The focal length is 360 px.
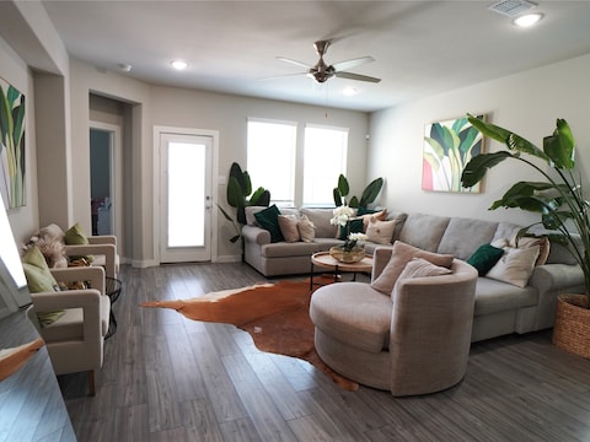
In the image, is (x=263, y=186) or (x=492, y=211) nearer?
(x=492, y=211)

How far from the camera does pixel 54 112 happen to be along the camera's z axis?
3.38 m

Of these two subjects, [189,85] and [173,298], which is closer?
[173,298]

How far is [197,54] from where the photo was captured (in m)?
3.66

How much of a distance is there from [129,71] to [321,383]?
13.5 ft

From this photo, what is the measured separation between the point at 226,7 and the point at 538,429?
131 inches

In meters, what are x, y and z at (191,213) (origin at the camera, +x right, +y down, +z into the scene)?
(-1.58, -0.12, 5.42)

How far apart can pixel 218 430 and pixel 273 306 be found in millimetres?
1855

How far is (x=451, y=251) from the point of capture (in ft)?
14.4

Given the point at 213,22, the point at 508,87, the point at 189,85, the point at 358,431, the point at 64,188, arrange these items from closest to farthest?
the point at 358,431 → the point at 213,22 → the point at 64,188 → the point at 508,87 → the point at 189,85

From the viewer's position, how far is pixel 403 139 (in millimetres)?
5717

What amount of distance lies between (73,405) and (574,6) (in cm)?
411

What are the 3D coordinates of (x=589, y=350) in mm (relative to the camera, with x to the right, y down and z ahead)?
(2291, 1011, 2888)

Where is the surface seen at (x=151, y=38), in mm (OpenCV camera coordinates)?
(-1307, -1663, 3249)

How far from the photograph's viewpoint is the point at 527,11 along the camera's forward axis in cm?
262

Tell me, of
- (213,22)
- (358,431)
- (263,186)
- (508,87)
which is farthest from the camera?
(263,186)

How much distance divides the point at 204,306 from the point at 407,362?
2.17 m

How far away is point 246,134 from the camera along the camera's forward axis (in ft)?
18.5

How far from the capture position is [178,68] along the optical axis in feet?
13.5

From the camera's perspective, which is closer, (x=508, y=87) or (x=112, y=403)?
(x=112, y=403)

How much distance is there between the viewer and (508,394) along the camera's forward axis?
2.31 metres

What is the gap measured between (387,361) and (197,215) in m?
3.95

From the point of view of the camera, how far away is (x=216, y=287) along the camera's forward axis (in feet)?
14.1
